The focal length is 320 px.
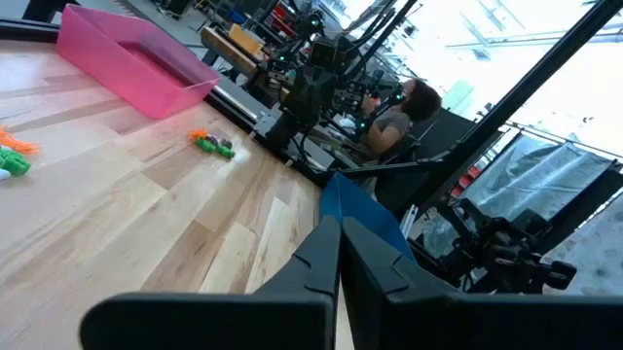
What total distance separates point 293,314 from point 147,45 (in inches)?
30.80

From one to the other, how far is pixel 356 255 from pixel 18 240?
0.268 metres

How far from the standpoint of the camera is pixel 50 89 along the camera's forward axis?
0.376m

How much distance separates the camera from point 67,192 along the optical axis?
11.18 inches

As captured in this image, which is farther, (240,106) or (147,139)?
(240,106)

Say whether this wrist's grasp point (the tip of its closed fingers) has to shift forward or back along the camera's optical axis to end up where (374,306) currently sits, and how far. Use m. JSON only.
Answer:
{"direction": "back", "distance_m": 0.043}

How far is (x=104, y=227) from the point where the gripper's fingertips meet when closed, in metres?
0.263

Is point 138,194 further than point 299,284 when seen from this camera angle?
Yes

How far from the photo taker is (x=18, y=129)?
0.984ft

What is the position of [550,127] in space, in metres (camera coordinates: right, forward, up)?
(2.538, 3.342, 0.533)

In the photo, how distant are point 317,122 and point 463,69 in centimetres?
465.7

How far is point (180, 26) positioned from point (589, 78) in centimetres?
530.3

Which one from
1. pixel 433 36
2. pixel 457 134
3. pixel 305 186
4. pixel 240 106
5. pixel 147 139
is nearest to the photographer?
pixel 147 139

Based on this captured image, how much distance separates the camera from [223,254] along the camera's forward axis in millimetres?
361

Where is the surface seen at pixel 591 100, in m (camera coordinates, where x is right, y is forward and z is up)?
(2.735, 3.071, 0.758)

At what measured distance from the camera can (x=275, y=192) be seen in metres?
0.585

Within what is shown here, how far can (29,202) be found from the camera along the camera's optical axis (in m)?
0.252

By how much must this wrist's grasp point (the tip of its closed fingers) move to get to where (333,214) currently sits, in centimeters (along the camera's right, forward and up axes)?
(2.4, 43.4, -4.4)

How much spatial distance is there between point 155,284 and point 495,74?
16.615 feet

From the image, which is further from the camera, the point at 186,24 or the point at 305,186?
the point at 186,24

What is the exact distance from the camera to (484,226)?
0.808m

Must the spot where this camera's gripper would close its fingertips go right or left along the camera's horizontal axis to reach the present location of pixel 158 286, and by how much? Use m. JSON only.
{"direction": "left", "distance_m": 0.145}

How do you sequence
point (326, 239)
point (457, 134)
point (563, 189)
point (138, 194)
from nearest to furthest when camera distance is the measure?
point (326, 239) < point (138, 194) < point (563, 189) < point (457, 134)

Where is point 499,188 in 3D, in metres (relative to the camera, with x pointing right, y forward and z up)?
(1.578, 2.653, -0.089)

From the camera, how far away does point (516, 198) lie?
2446mm

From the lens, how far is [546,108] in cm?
348.1

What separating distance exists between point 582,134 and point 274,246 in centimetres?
373.2
